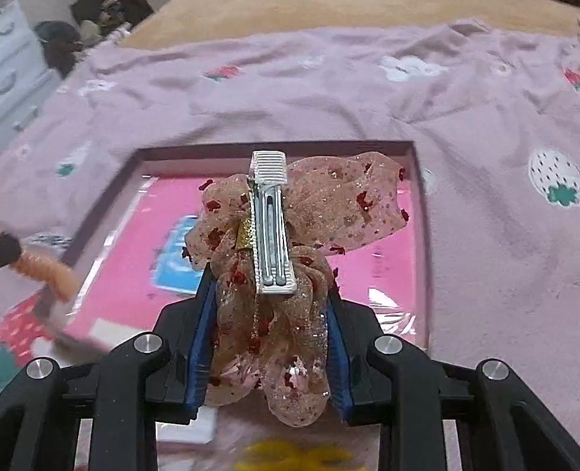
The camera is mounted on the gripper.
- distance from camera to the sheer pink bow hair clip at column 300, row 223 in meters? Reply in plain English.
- The depth is 0.125 m.
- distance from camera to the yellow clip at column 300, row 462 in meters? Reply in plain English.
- The depth is 0.171 m.
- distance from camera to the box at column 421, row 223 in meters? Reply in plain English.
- The depth is 0.270 m.
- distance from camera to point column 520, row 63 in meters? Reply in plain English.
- The depth is 0.414 m.
